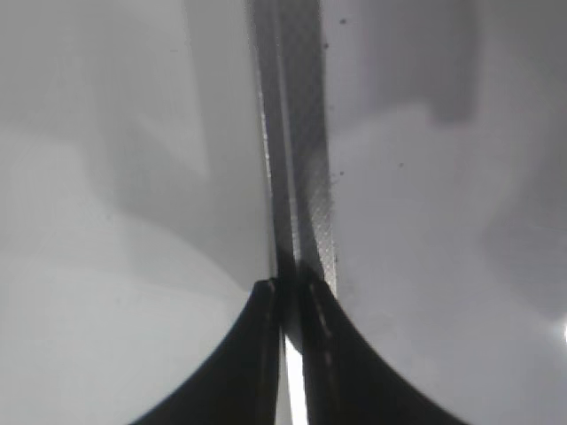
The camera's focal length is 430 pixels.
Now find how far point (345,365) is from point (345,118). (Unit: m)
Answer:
0.073 m
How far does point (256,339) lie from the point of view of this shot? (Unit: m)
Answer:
0.086 m
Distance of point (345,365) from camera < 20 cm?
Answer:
yes
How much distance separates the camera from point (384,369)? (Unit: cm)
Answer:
7.7 cm
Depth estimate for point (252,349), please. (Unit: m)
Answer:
0.083 m
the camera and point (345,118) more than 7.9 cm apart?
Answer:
yes
